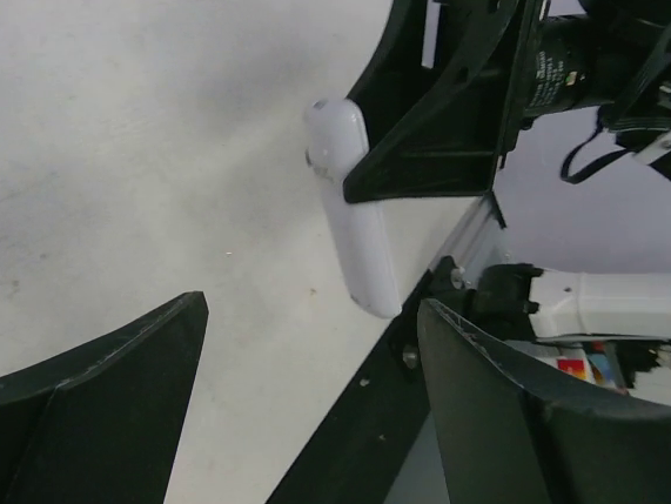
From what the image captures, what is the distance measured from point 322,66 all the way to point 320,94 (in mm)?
37

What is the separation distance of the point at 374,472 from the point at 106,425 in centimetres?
47.7

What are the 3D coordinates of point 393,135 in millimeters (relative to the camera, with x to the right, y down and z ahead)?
(29, -58, 232)

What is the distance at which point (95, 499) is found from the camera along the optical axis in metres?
0.081

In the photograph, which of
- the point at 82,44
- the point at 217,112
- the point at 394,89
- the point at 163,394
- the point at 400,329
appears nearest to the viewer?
the point at 163,394

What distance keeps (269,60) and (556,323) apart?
16.01 inches

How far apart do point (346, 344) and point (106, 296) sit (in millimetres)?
258

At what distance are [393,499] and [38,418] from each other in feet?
1.762

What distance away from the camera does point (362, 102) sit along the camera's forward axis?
27.5 centimetres

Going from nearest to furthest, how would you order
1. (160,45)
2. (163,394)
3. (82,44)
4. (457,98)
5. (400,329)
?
(163,394), (457,98), (82,44), (160,45), (400,329)

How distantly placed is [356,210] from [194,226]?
183 mm

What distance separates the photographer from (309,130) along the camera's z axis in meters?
0.241

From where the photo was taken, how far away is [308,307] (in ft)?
1.531

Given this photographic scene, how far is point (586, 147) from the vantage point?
0.688m

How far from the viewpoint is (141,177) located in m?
0.354

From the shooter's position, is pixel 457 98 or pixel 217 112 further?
pixel 217 112

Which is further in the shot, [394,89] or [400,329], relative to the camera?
[400,329]

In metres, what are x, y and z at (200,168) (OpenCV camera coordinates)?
(-0.116, -0.072, 0.395)

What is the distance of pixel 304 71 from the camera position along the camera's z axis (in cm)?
50.8

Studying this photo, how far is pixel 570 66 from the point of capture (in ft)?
0.844

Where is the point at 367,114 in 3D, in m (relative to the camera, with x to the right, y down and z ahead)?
(0.019, -0.083, 0.280)

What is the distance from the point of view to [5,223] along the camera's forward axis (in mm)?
284

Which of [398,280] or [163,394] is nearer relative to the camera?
[163,394]
